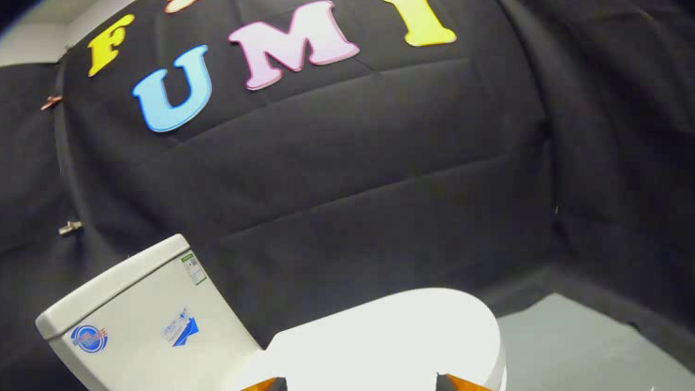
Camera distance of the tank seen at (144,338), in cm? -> roughly 32.7 cm
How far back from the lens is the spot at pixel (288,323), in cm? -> roughly 99.0 cm
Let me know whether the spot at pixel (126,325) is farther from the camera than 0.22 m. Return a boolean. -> true
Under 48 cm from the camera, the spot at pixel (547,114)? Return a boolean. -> false
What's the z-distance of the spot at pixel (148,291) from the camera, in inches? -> roughly 15.1 in
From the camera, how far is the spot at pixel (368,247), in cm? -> roughly 92.9 cm
